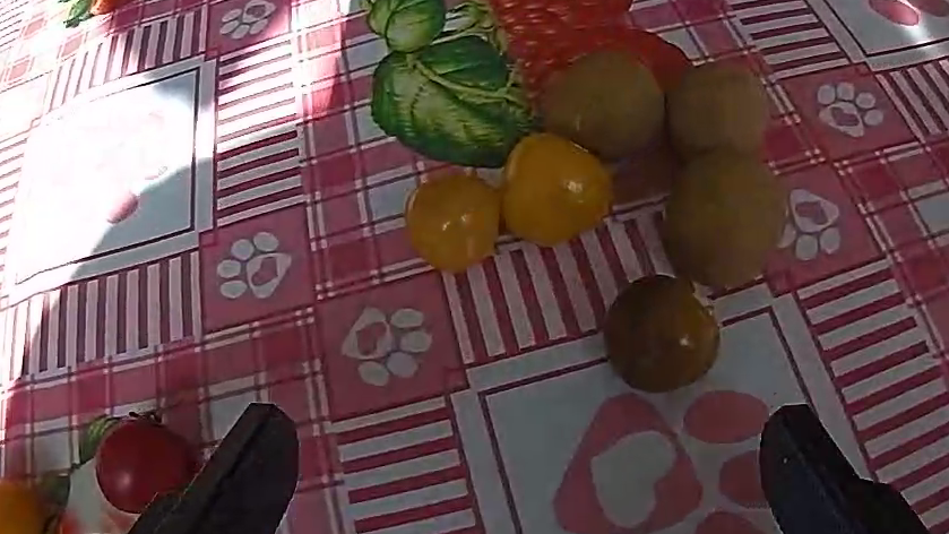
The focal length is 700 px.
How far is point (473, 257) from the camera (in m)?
0.14
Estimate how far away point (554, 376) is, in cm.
13.8
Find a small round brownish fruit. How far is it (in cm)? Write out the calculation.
Location: (662, 337)
Endpoints: (626, 288), (692, 381)
Apparent span = √((692 − 626)² + (381 − 288)²) = 114 px
Real span ≈ 2.1 cm
Distance from the camera = focal length × real span / apparent span = 700 × 2.1 / 114 = 12.9 cm
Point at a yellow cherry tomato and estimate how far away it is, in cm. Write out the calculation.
Location: (554, 189)
Endpoints: (503, 175), (607, 210)
Apparent span = √((607 − 503)² + (210 − 175)²) = 110 px
Real span ≈ 2.2 cm
Distance from the camera = focal length × real span / apparent span = 700 × 2.2 / 110 = 14.0 cm
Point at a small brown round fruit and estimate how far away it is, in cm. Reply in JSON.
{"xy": [718, 108], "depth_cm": 14.6}
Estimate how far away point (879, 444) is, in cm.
12.4
